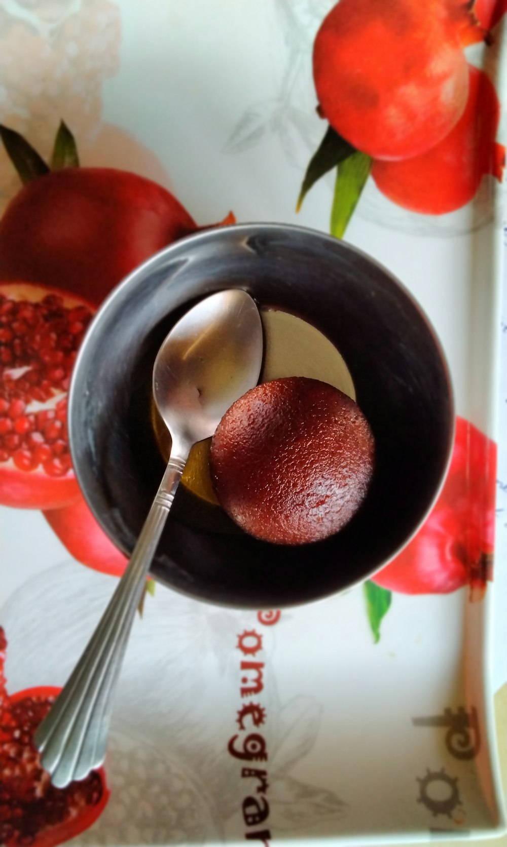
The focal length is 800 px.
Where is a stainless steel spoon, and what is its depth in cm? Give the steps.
Pixel: (191, 418)
Edges: (55, 784), (235, 290)
Size in the image = √((235 − 55)² + (784 − 290)²) = 526 px
True size ≈ 15.9 cm
Distance from the camera = focal length × true size ÷ size in the image = 800 × 15.9 ÷ 526 = 24.2 cm
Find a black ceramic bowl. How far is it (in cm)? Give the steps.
Pixel: (374, 369)
Edges: (72, 427), (448, 389)
Size in the image = √((448 − 72)² + (427 − 389)²) = 378 px
True size ≈ 11.1 cm
Distance from the camera = focal length × true size ÷ size in the image = 800 × 11.1 ÷ 378 = 23.5 cm
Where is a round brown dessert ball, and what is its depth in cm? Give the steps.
Pixel: (292, 460)
Edges: (253, 534), (331, 385)
Size in the image = √((331 − 253)² + (534 − 385)²) = 168 px
True size ≈ 5.1 cm
Distance from the camera = focal length × true size ÷ size in the image = 800 × 5.1 ÷ 168 = 24.3 cm
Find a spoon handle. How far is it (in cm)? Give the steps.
Pixel: (103, 658)
Edges: (55, 785), (187, 450)
Size in the image = √((187 − 55)² + (785 − 450)²) = 360 px
True size ≈ 9.0 cm
Distance from the camera = focal length × true size ÷ size in the image = 800 × 9.0 ÷ 360 = 20.0 cm
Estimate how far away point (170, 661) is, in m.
0.259
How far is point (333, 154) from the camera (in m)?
0.267
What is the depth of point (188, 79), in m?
0.264
